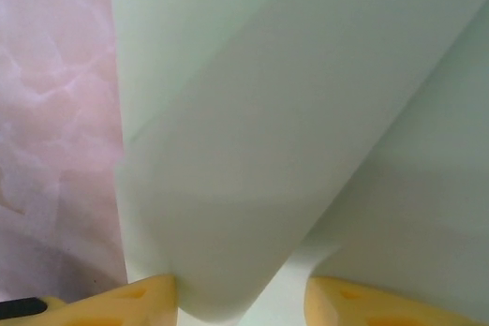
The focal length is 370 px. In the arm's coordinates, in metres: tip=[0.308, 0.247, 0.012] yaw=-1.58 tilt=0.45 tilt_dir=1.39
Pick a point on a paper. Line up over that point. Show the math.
Paper: at (291, 92)
Going straight down, the gripper lands at: (249, 285)
Offset right in the image ≈ 0.009 m
Offset up in the image ≈ 0.051 m
Image right, in the arm's axes = (cos(yaw), sin(yaw)) = (cos(-1.58), sin(-1.58)) = (-0.009, -1.000)
Image up, in the arm's axes = (-sin(yaw), cos(yaw)) = (1.000, -0.009)
Move = offset right × image right + offset up × image up = 0.009 × (-0.009, -1.000) + 0.051 × (1.000, -0.009) = (0.051, -0.009) m
New position = tip + move = (0.308, 0.247) + (0.051, -0.009) = (0.359, 0.238) m
Length of the move = √(0.051² + (-0.009)²) = 0.052 m
Lined up before moving (within 0.02 m)? 0.052 ≥ 0.02, so no
